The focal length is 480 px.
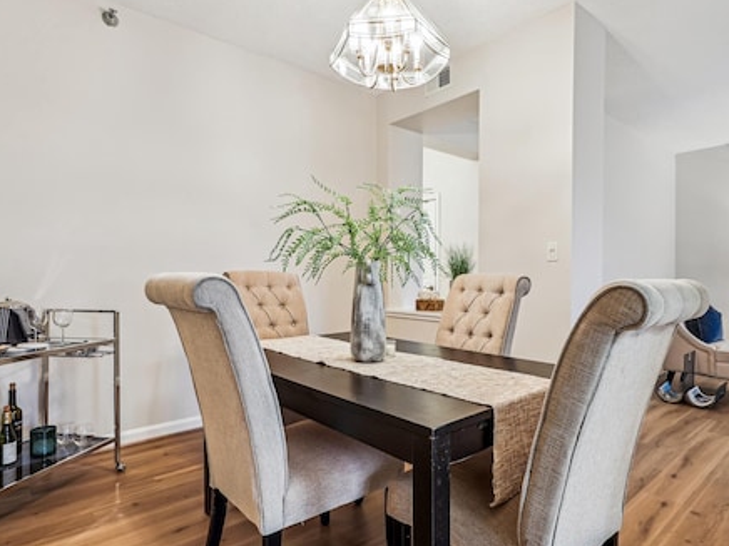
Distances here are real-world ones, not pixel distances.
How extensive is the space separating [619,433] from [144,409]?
108 inches

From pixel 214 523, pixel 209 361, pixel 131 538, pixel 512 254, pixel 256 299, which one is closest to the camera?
pixel 209 361

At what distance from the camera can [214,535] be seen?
1.53 metres

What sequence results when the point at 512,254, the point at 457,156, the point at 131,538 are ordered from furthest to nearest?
the point at 457,156
the point at 512,254
the point at 131,538

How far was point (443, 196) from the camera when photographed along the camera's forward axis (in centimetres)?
571

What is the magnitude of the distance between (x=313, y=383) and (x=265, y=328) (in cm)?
104

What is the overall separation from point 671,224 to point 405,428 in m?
5.72

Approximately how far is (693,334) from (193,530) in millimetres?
3813

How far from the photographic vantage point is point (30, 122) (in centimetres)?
262

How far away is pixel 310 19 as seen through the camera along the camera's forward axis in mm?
2918

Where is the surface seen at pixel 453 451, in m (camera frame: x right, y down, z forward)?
(0.20, 0.40, 1.05)

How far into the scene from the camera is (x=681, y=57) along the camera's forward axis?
3.08 metres

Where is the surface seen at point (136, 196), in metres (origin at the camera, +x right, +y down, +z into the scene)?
(-1.31, -0.45, 2.94)

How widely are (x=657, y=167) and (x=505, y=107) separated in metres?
3.24

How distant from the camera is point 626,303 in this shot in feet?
2.52

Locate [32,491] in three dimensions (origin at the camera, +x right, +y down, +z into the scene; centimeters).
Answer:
(-148, 99, 234)

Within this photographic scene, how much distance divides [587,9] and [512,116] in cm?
70

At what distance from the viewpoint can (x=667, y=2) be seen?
2481 millimetres

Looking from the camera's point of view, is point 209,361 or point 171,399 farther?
point 171,399

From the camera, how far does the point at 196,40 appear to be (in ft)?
10.3

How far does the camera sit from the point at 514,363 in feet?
5.39

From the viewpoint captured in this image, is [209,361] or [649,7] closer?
[209,361]
